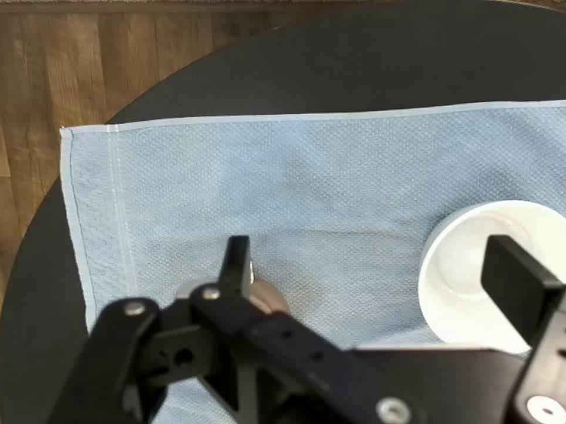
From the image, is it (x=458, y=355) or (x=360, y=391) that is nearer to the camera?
(x=360, y=391)

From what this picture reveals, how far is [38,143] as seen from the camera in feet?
3.991

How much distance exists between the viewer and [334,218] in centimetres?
47.2

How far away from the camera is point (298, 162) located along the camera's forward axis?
0.459m

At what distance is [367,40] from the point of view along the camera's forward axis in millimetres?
422

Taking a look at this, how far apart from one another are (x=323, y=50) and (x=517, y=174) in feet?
0.784

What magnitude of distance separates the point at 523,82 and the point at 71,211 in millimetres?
496

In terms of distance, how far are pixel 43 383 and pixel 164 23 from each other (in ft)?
2.983

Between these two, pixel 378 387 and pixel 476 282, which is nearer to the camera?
pixel 378 387

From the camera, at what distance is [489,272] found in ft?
0.514

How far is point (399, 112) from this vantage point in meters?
0.441

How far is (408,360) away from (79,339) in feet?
1.756

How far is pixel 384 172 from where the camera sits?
45.8cm

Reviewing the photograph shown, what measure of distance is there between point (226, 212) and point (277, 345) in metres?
0.396

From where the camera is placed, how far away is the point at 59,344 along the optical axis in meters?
0.537

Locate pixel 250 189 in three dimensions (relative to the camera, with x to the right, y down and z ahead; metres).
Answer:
(-0.035, -0.025, 0.471)

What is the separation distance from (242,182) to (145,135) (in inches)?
4.40

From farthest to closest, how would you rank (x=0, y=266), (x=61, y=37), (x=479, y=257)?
(x=0, y=266) > (x=61, y=37) > (x=479, y=257)

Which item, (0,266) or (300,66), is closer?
(300,66)

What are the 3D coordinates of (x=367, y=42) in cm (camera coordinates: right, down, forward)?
(8.2, -16.7, 42.3)

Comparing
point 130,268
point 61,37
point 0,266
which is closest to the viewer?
point 130,268

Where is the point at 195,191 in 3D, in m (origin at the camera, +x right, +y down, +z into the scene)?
(-0.096, -0.023, 0.474)

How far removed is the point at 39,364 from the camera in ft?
1.791
